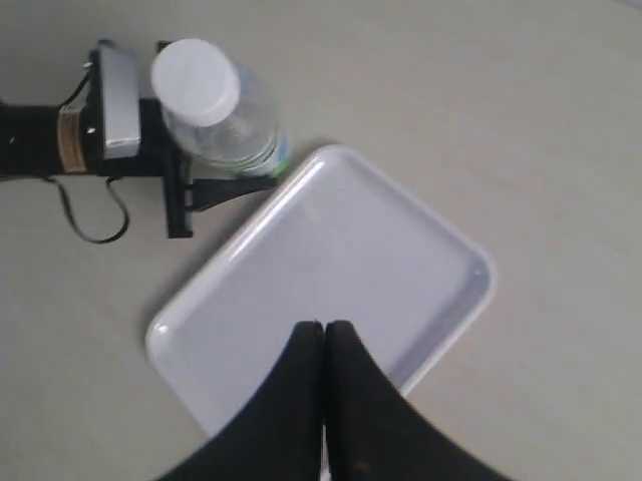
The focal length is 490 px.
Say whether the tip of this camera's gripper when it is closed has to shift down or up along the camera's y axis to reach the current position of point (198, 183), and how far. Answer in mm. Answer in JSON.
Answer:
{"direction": "up", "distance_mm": 62}

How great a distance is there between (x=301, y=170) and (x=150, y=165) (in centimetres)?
13.4

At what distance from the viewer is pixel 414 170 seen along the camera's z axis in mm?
433

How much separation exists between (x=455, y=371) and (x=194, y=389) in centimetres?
21.5

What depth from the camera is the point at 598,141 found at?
404 millimetres

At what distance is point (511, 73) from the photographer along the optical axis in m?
0.441

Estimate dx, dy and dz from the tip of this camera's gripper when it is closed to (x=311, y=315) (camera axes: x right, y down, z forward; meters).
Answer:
(-0.008, 0.045, 0.293)

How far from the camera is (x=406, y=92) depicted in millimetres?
459

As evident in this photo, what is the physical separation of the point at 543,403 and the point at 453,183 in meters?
0.180

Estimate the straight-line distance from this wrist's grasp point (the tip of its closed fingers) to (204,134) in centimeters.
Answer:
22.2

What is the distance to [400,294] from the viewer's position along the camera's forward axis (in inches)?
15.76

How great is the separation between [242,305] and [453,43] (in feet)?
1.011

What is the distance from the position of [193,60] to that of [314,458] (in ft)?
0.795

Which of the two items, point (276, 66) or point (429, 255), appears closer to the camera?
point (429, 255)

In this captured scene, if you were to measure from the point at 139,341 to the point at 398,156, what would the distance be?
0.940ft

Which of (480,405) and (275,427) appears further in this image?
(480,405)

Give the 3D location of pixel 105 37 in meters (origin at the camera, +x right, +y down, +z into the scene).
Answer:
(-0.242, -0.208, 0.565)

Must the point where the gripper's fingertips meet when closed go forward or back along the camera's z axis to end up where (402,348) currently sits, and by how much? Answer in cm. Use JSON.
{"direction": "forward", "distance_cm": 26.8}

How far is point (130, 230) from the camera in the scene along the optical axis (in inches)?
19.15

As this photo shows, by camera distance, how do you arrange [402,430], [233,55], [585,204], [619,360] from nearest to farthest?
[402,430], [619,360], [585,204], [233,55]

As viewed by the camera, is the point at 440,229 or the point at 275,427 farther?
the point at 440,229

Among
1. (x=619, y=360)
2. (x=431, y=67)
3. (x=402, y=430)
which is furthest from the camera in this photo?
(x=431, y=67)

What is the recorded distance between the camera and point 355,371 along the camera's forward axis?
0.091 metres

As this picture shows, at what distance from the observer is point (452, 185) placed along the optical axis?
42.1cm

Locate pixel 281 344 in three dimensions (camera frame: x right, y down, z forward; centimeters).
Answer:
(-3.2, 10.3, 41.3)

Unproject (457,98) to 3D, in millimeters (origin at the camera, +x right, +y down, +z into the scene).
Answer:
(124, -109, 445)

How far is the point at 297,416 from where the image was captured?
77mm
